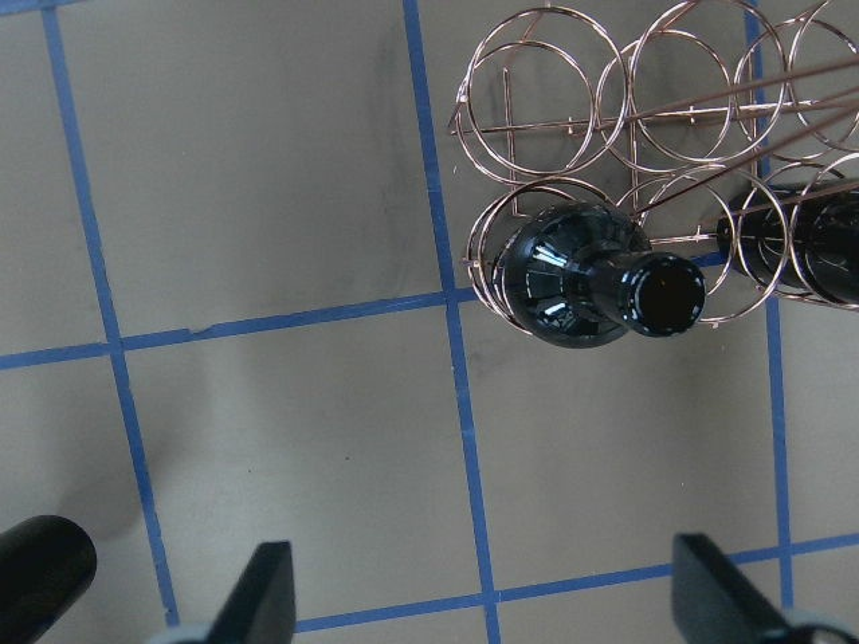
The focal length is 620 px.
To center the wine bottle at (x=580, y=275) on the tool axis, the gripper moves 4.9 cm right and 6.9 cm up.
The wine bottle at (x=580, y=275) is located 13.5 cm from the end effector's fingertips.
